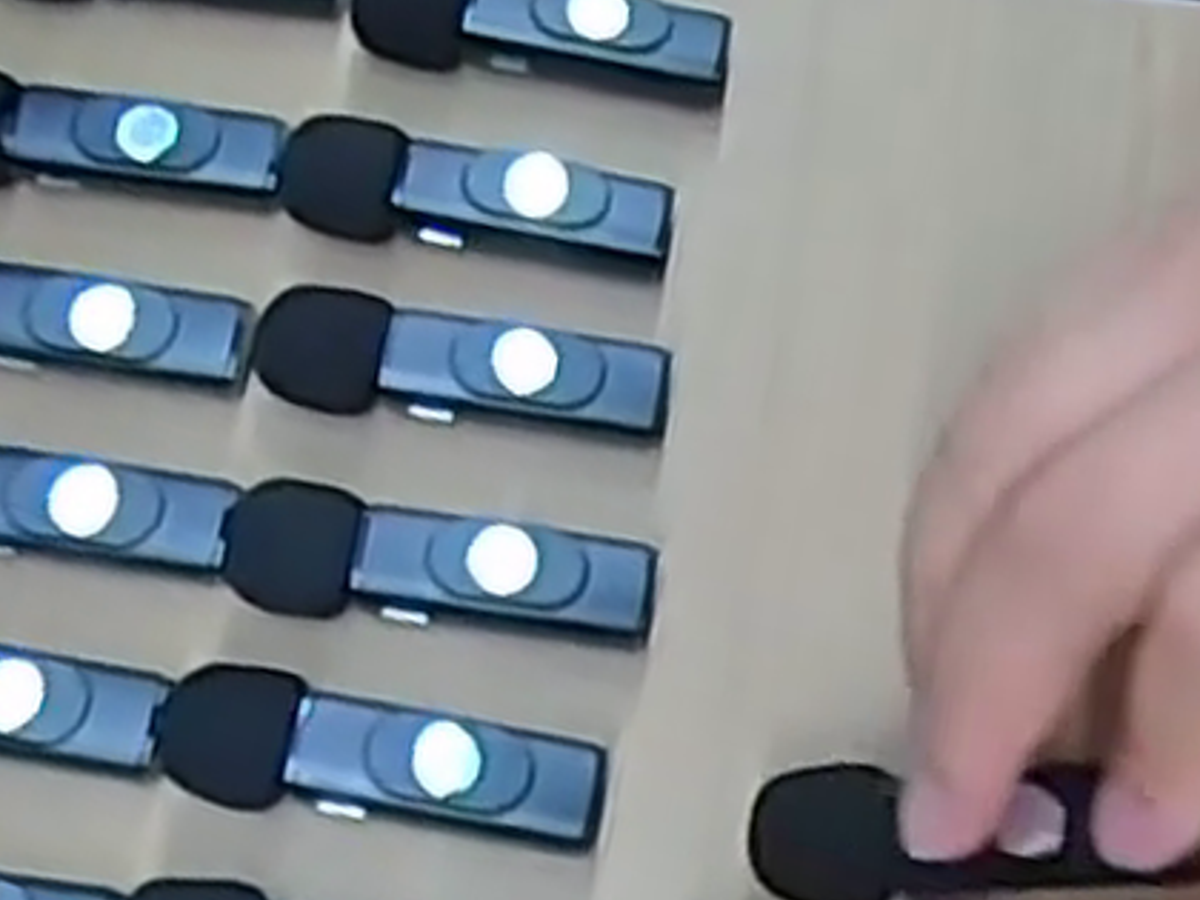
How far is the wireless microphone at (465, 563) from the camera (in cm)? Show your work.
Edges: (223, 541), (655, 585)
True span across the line of sight ≈ 6.6 cm
Span in pixels = √((655 - 223)² + (585 - 541)²) = 434 px
Focal length ≈ 1970 px
Depth = focal length · true span / span in pixels = 1970 · 6.6 / 434 = 30.0 cm
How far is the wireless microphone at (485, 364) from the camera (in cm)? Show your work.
Edges: (251, 346), (669, 386)
True span across the line of sight ≈ 6.6 cm
Span in pixels = √((669 - 251)² + (386 - 346)²) = 420 px
Depth = focal length · true span / span in pixels = 1970 · 6.6 / 420 = 31.0 cm
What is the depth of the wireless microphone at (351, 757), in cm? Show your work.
Edges: (151, 726), (603, 783)
True span across the line of sight ≈ 6.6 cm
Span in pixels = √((603 - 151)² + (783 - 726)²) = 456 px
Depth = focal length · true span / span in pixels = 1970 · 6.6 / 456 = 28.5 cm
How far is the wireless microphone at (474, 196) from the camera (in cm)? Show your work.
Edges: (276, 168), (670, 234)
True span across the line of sight ≈ 6.6 cm
Span in pixels = √((670 - 276)² + (234 - 168)²) = 399 px
Depth = focal length · true span / span in pixels = 1970 · 6.6 / 399 = 32.6 cm
